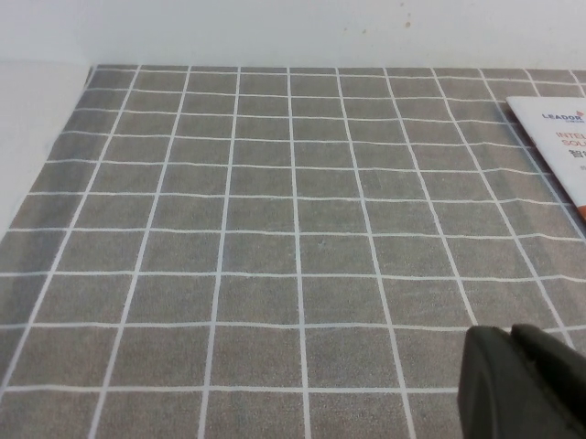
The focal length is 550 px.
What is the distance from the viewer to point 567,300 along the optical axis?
0.351 meters

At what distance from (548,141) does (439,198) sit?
0.469ft

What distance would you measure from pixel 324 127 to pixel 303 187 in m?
0.101

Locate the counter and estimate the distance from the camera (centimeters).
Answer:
(274, 238), 38.2 centimeters

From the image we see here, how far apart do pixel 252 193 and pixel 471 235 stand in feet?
0.536

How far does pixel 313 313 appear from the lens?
329 millimetres

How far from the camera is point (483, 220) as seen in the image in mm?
410

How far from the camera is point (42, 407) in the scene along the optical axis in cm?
27.4

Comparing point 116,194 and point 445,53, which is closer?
point 116,194

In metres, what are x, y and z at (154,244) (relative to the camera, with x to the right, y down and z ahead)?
(-0.090, 0.012, 0.371)

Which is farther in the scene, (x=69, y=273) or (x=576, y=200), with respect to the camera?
(x=576, y=200)

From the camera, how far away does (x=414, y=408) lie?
283 mm

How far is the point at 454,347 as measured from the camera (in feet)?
1.034

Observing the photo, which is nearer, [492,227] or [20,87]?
[492,227]

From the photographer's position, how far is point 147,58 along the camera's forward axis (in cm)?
58.7

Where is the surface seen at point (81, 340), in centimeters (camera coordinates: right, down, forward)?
(-11.5, 6.3, 30.6)

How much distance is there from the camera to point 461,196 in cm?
43.4

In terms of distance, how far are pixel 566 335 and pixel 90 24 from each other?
0.505 meters
